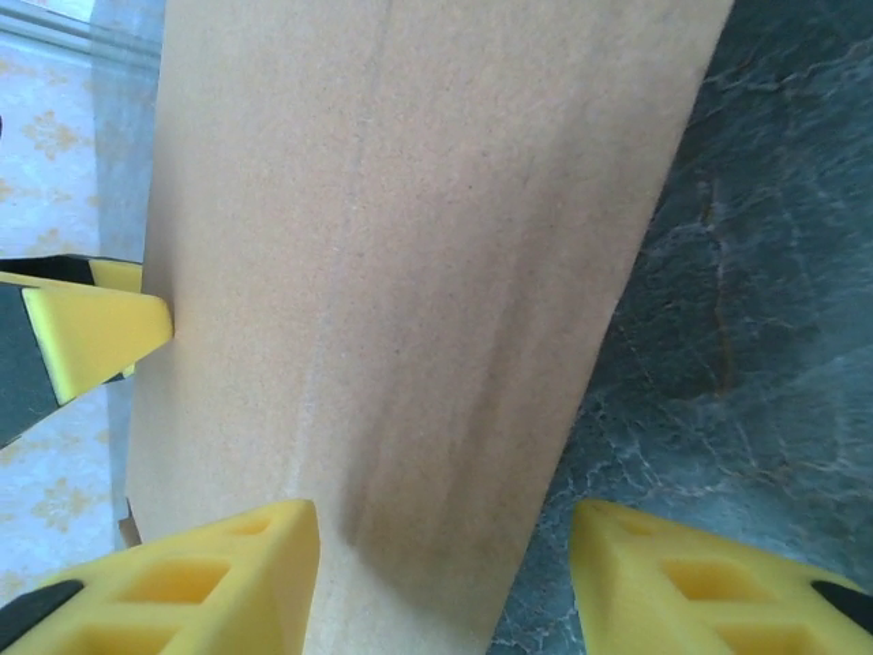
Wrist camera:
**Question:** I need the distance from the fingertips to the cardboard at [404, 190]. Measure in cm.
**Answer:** 6.1 centimetres.

